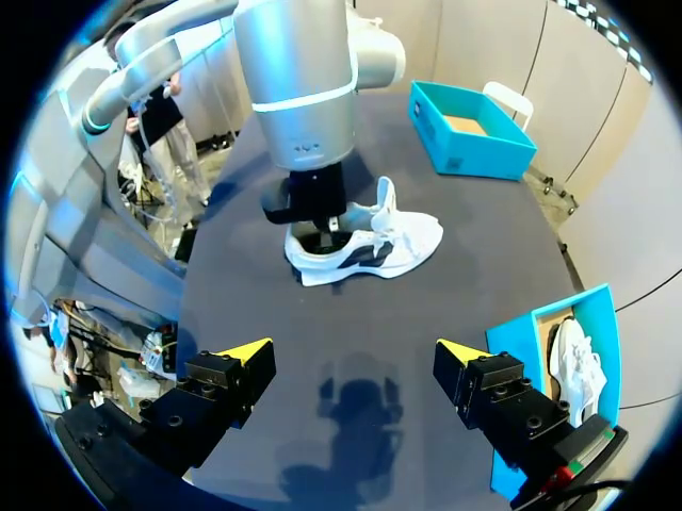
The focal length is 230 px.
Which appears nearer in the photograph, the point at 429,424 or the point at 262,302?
the point at 429,424

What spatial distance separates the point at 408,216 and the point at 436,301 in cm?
16.5

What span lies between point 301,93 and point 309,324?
1.144ft

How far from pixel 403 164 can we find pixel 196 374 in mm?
610

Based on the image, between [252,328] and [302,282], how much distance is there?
5.23 inches

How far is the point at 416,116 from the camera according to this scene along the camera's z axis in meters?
0.61

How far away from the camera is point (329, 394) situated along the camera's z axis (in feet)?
1.08

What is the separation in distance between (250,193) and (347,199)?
262 millimetres

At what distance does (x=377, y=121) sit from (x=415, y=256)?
542 millimetres

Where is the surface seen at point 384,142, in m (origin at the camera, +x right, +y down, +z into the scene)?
(0.087, -0.360, 0.602)

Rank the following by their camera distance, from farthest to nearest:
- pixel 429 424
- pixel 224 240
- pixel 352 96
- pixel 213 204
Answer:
pixel 213 204 → pixel 224 240 → pixel 429 424 → pixel 352 96

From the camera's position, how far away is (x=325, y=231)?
29.7 centimetres

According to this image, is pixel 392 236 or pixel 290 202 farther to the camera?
pixel 392 236

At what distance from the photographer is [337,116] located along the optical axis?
170 millimetres

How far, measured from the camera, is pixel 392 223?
35.7 centimetres

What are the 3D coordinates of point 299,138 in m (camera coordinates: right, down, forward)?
(-0.050, -0.111, 0.176)

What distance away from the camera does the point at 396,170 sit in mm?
543

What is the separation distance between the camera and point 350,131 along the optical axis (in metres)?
0.20

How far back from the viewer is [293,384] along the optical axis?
335mm

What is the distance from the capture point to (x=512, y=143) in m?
0.41

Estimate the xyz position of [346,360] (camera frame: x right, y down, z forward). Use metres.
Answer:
(-0.014, 0.166, 0.354)

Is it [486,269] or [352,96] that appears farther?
[486,269]

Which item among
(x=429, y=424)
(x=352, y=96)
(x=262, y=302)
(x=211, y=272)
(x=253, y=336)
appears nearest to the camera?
(x=352, y=96)
